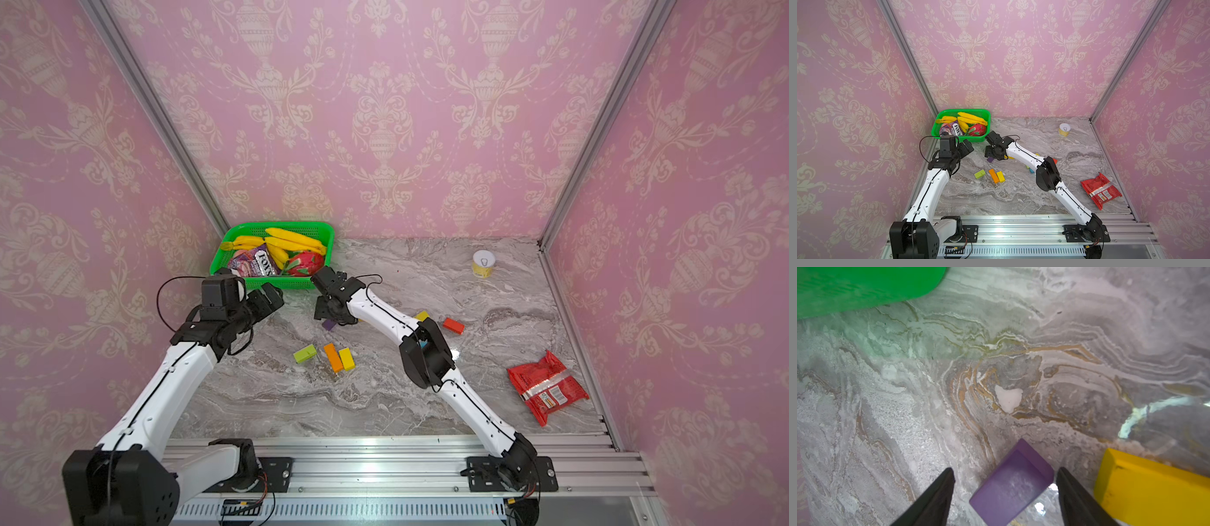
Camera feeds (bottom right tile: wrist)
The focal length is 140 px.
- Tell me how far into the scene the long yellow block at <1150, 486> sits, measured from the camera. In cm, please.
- 6.8 cm
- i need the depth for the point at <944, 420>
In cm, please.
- 12.8 cm
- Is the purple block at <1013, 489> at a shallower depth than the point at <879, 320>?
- Yes
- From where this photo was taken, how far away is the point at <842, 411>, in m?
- 0.188 m
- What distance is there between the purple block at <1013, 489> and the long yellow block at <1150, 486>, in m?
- 0.070 m
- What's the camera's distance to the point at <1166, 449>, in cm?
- 7.6 cm
